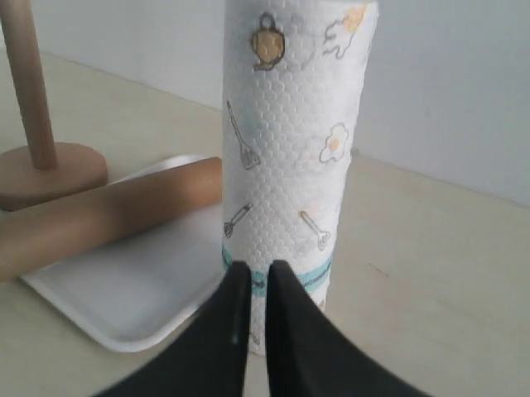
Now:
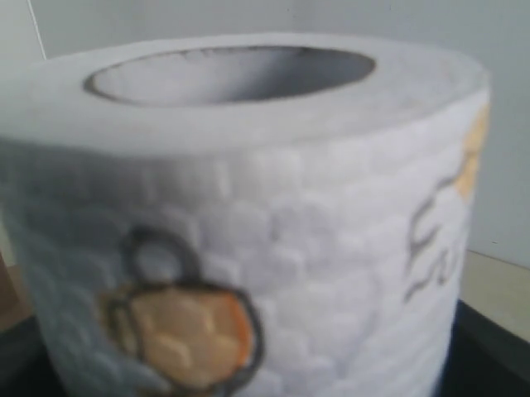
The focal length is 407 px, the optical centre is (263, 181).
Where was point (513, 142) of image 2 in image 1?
[411, 91]
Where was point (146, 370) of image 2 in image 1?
moved
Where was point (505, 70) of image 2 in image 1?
[412, 42]
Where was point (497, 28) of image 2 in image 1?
[411, 12]
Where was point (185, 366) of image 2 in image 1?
moved
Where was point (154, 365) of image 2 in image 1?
moved
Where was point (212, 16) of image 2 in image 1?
out of view
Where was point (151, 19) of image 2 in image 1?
out of view
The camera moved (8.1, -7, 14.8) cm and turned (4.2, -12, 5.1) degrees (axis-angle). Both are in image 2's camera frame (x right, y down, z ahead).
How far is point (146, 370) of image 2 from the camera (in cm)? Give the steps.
In image 1: it moved, so can't triangulate
Estimated depth ≈ 5.9 cm
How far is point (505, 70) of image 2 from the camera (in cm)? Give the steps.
In image 1: (412, 42)
Lens distortion: small
Corrected for the turn = (412, 42) rotated by (-4.2, 12, -5.1) degrees = (500, 45)
Disparity in y = 45 - 70 = -25 px
Pixels from centre = 45 - 181 = -136 px
Depth = (focal length * move down - pixels from centre * move ahead) / disparity = (407 * (-7) - (-136) * 14.8) / (-25) = (-2849 - (-2012.8)) / (-25) = -836.2 / (-25) = 33.4 cm
